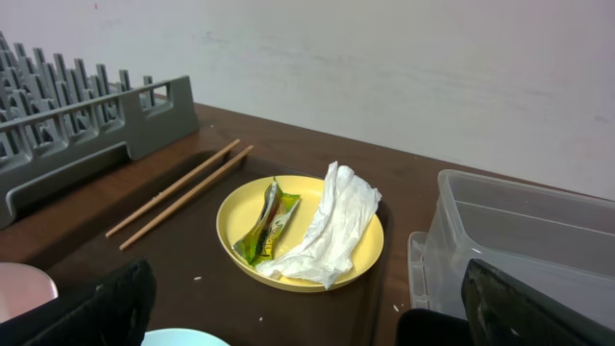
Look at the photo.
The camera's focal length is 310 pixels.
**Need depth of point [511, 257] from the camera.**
313mm

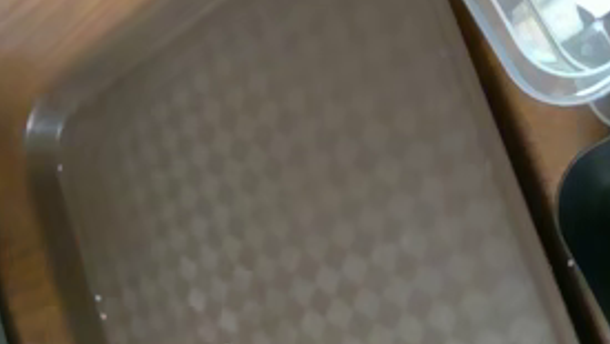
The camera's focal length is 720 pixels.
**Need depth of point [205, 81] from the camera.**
395mm

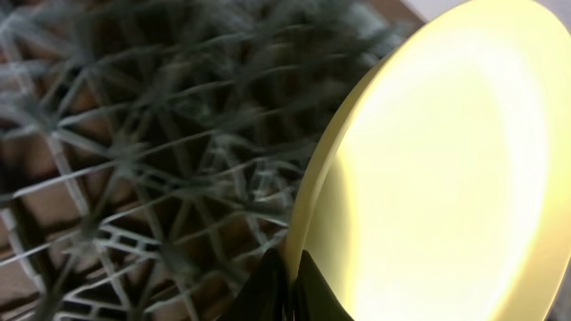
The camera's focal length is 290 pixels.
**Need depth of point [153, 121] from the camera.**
237mm

